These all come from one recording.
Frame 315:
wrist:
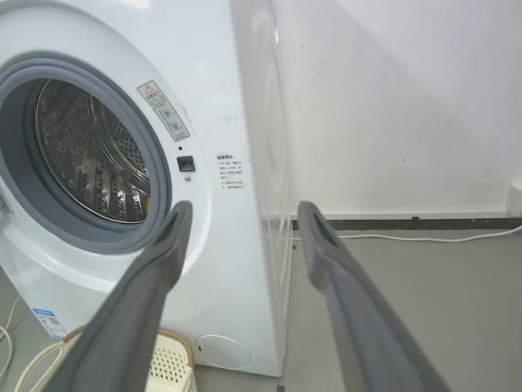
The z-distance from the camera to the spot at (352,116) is 79.6 cm.
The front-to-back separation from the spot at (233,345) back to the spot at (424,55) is 19.7 cm.
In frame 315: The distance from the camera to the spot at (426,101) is 75.3 cm.
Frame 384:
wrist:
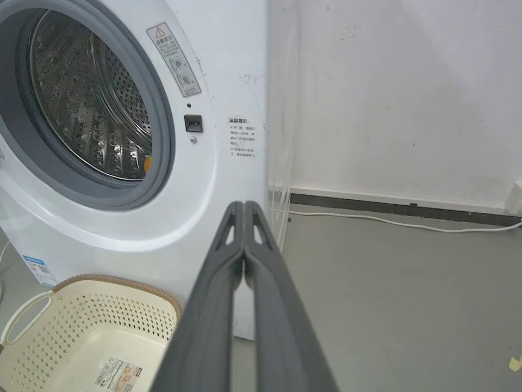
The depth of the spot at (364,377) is 53.2 cm.
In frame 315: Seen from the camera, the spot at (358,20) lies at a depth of 68.8 cm.
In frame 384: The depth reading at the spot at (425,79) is 71.3 cm.
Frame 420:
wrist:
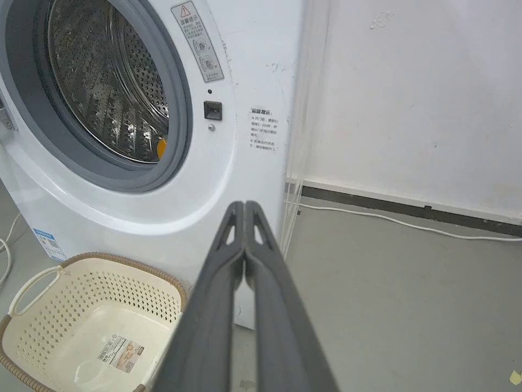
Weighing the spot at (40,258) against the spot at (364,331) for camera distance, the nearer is the spot at (364,331).
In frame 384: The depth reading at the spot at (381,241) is 83.8 cm.
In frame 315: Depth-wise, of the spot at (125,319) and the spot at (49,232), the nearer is the spot at (125,319).
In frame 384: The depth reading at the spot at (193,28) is 25.6 cm.
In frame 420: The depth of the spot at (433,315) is 64.5 cm.
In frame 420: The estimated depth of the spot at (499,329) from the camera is 62.2 cm.
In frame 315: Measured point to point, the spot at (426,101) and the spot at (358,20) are 28.4 cm apart.
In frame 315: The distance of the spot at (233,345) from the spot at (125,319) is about 51.8 cm.
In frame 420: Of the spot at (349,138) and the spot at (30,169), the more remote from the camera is the spot at (349,138).
